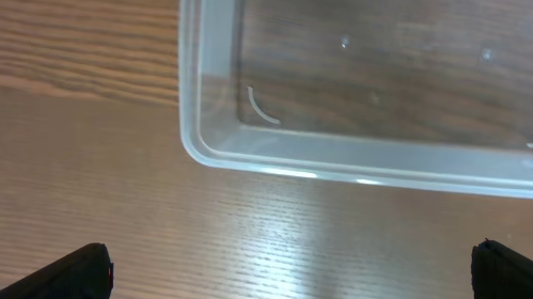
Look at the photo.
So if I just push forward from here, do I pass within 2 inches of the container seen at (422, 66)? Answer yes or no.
No
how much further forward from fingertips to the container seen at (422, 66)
21.7 centimetres
